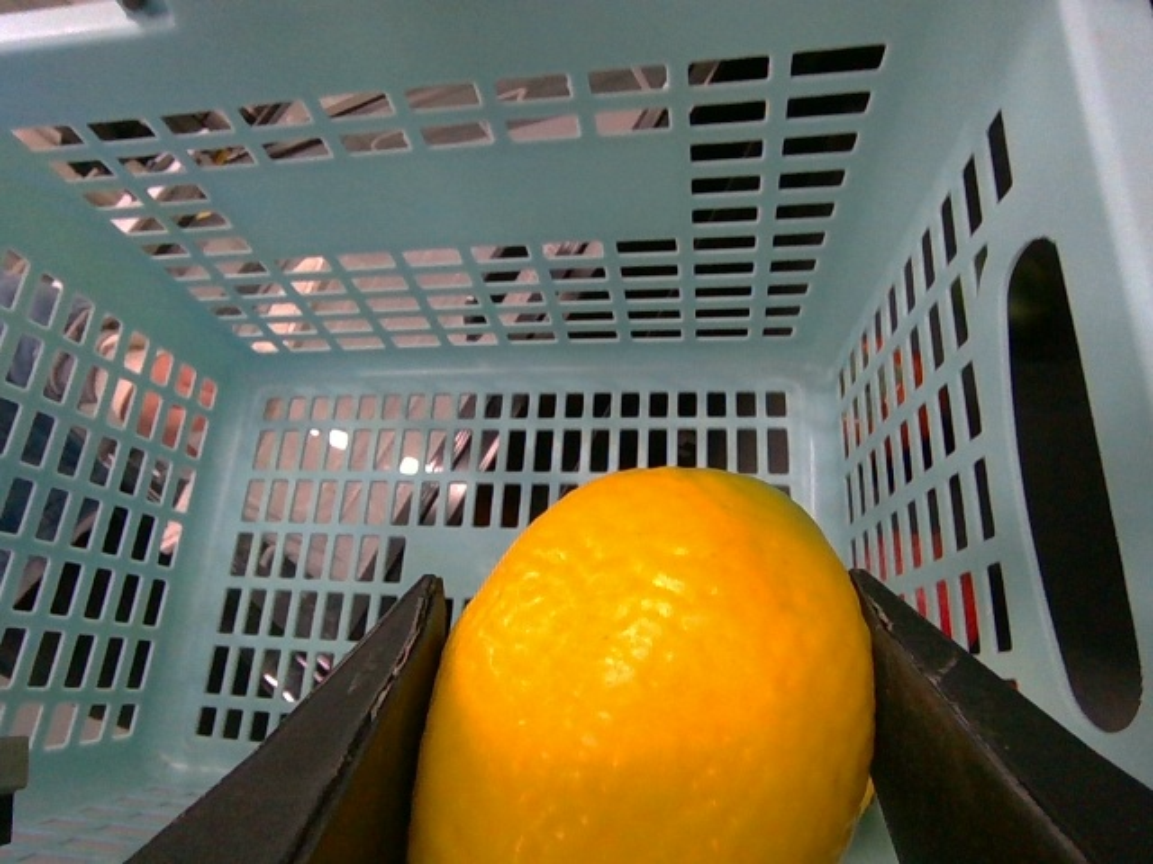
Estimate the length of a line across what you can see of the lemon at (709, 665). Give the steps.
Physical span ≈ 5.1 cm
Endpoints: (440, 665), (872, 665)
Span in the image = 872 − 440 = 432 px
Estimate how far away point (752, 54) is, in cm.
20.7
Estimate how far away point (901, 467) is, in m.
0.254
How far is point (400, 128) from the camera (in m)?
0.237
